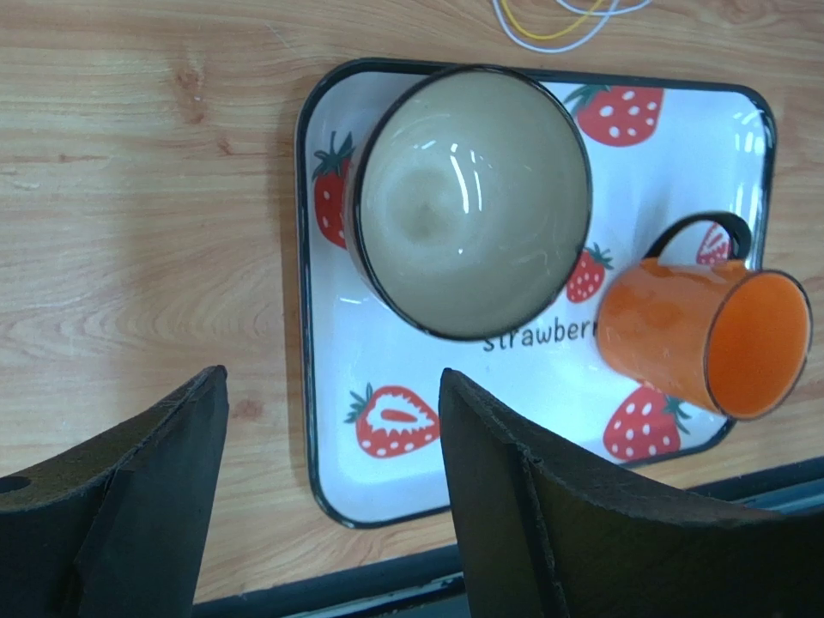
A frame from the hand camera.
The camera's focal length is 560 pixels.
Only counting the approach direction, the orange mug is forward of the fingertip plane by 0.113 metres.
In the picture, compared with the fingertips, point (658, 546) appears lower.
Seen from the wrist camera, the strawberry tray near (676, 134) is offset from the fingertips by 0.232 metres to the right.
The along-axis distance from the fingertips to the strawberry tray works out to 0.259 metres.
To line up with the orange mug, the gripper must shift right.
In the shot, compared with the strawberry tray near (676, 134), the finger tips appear lower.
